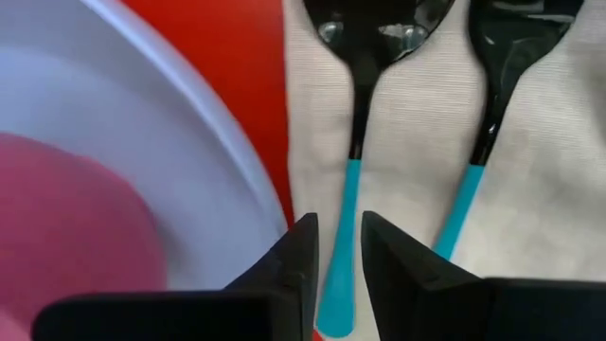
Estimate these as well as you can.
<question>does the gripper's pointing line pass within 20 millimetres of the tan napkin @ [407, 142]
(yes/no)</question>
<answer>No</answer>
